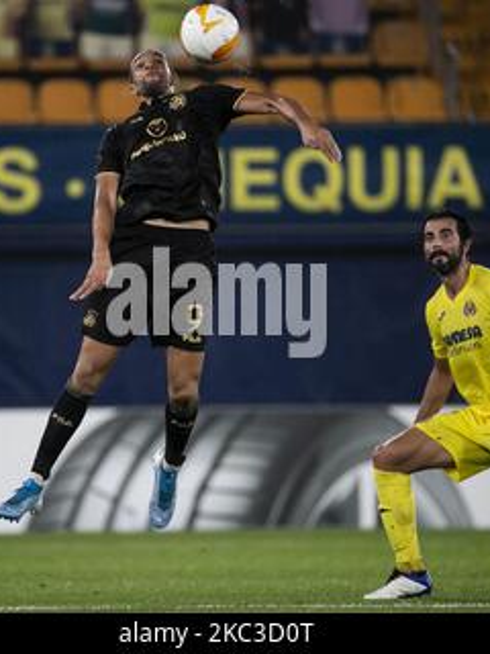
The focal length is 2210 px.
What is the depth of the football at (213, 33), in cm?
958.6
